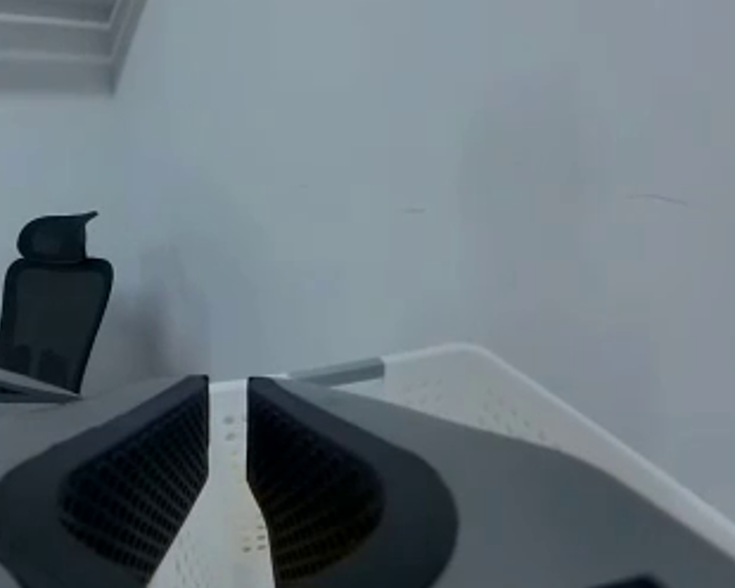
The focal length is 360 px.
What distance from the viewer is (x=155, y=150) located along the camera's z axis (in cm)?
112.6

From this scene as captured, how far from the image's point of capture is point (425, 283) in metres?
0.824

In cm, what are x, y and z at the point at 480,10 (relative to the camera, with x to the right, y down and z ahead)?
(25.7, -50.6, 58.4)

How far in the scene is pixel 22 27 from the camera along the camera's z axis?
0.726m

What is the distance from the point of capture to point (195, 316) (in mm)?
1269

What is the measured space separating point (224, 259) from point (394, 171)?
640mm

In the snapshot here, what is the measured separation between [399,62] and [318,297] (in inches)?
23.78

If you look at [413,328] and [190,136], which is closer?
[413,328]

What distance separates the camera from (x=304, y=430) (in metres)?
0.093

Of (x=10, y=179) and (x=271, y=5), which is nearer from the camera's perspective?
(x=271, y=5)

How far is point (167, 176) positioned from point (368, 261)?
2.784 feet

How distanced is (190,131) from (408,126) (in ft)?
2.464

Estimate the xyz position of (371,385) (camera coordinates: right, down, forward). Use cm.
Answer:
(0.5, 7.8, 32.6)

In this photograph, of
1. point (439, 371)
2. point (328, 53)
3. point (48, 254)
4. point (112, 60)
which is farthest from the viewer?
point (112, 60)

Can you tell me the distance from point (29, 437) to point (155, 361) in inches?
70.47

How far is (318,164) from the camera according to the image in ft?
2.779

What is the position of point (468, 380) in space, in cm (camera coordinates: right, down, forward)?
(9.1, 7.7, 34.7)

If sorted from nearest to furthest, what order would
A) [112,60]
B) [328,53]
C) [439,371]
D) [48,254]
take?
[439,371] < [328,53] < [48,254] < [112,60]

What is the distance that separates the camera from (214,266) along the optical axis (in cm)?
114.2

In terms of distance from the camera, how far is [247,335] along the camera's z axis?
1.152 m

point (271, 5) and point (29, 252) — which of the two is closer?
point (271, 5)

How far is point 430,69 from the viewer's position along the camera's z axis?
664 millimetres

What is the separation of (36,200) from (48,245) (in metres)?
0.418
